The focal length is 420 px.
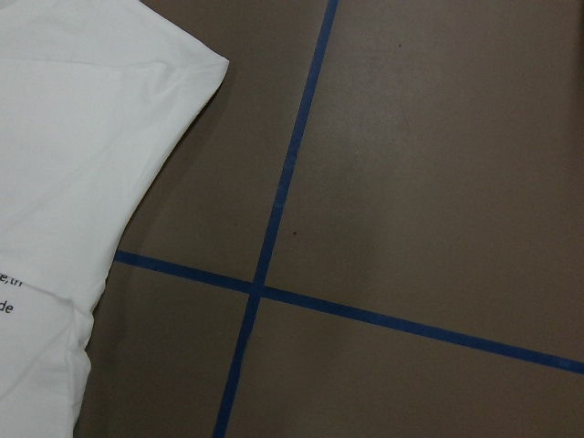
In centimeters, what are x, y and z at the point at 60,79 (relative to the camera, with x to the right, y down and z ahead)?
(-21.8, -12.9, 39.5)

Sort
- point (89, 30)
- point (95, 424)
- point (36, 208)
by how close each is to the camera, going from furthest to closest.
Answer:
point (89, 30)
point (36, 208)
point (95, 424)

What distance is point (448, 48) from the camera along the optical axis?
0.42m

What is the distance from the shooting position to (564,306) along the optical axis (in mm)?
379

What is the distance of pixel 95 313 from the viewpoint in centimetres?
35.9

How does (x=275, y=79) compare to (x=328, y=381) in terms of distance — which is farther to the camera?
(x=275, y=79)

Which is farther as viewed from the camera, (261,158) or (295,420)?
(261,158)

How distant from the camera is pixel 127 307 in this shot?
0.36m

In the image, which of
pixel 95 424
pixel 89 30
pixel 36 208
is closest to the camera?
pixel 95 424

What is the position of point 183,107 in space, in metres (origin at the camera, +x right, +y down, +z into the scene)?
(-0.102, -0.103, 0.393)

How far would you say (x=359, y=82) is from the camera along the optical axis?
409 mm

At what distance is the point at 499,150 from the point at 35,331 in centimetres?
44.4

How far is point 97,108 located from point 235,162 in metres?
0.14

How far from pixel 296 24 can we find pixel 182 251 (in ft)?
0.81

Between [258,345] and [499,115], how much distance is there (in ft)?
1.03

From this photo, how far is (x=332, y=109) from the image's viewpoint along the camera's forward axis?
0.40m

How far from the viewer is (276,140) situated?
1.295ft

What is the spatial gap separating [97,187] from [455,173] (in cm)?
32.8

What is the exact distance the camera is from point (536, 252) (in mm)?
386

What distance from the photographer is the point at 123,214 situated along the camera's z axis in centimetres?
36.9

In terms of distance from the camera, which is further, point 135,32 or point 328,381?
point 135,32

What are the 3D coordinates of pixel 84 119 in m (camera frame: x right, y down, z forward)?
(-0.192, -0.090, 0.389)

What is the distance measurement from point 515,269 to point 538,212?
0.198 feet
